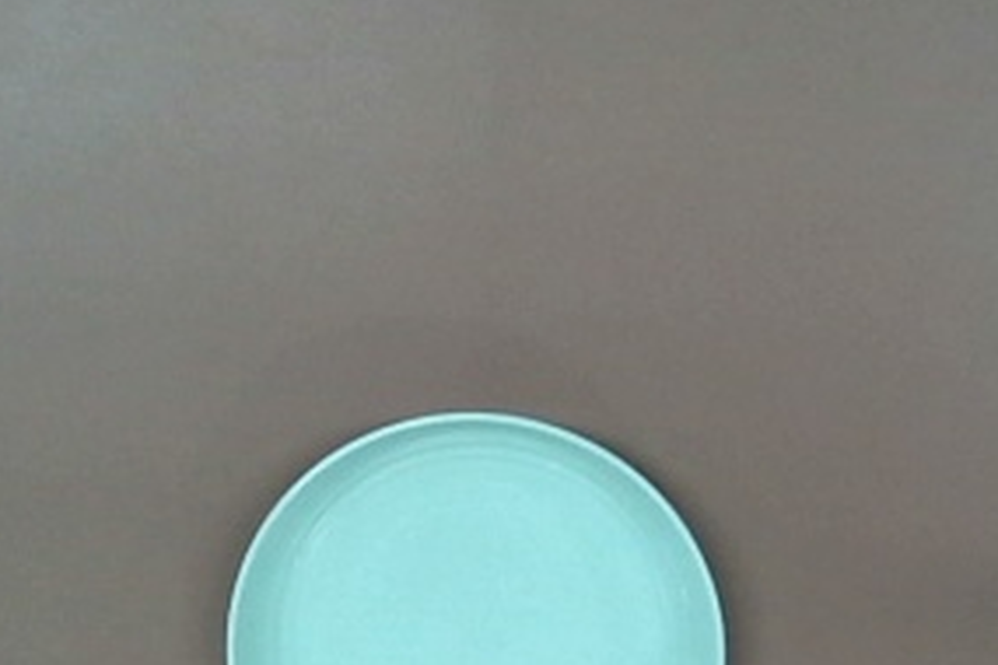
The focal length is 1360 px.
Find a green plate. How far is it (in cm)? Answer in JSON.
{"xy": [477, 624], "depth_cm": 55.7}
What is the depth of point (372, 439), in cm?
52.3
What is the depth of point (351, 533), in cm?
55.1
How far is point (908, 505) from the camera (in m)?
0.55
